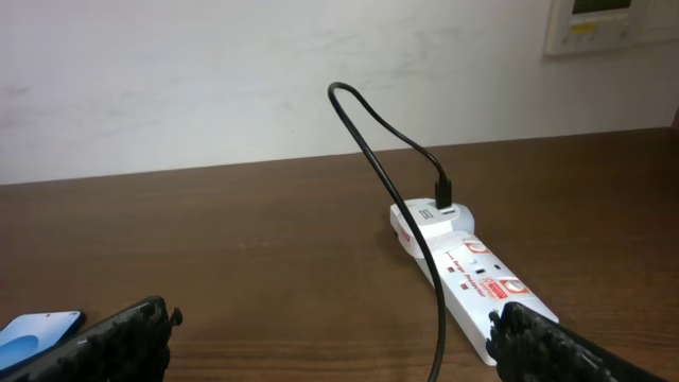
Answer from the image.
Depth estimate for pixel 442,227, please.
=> 12.5 in.
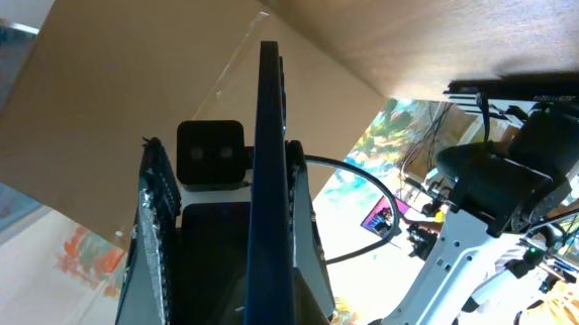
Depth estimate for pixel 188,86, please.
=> 30.0 in.
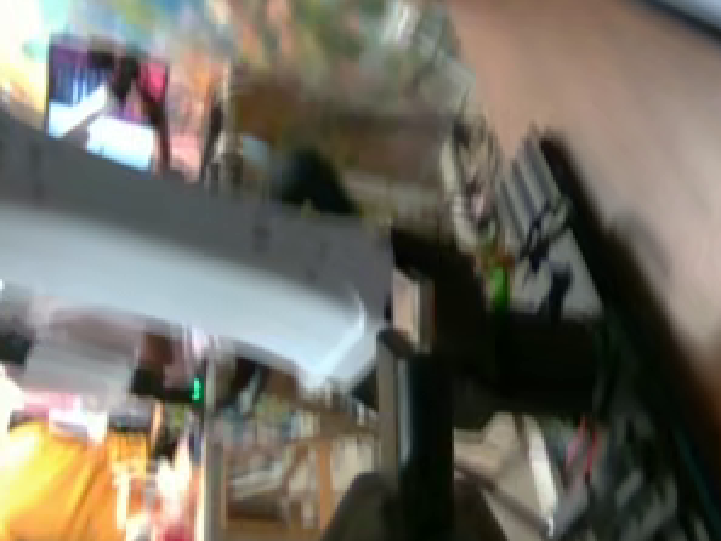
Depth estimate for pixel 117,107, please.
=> 83.4 in.
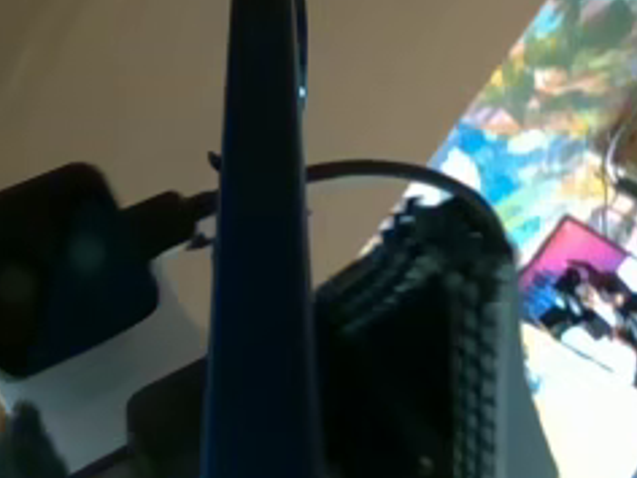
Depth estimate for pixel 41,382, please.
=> 8.0 in.
